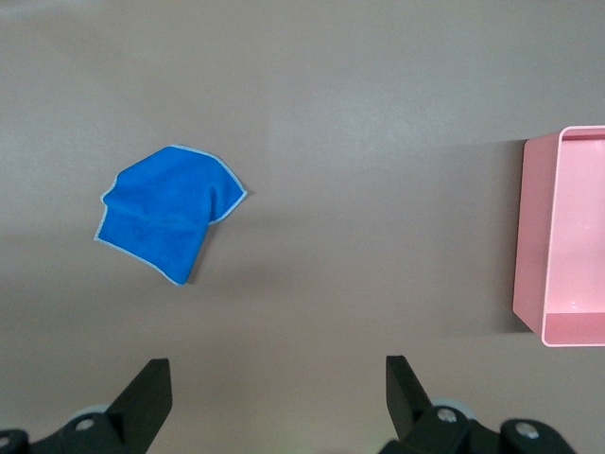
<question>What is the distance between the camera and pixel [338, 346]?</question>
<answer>roughly 664 mm</answer>
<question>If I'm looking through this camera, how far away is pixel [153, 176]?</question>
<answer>roughly 620 mm</answer>
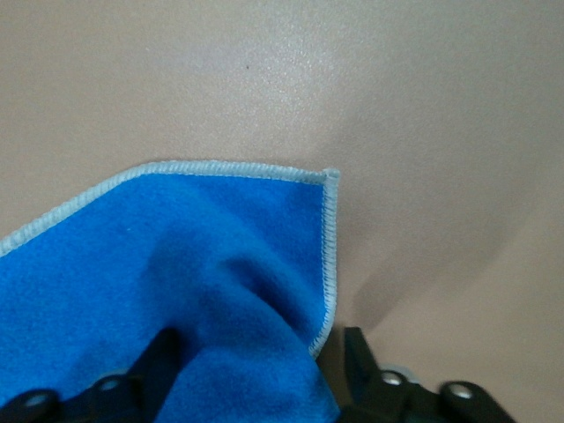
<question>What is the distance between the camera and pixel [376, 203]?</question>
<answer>roughly 154 mm</answer>
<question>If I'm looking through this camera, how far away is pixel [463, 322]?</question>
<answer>roughly 165 mm</answer>
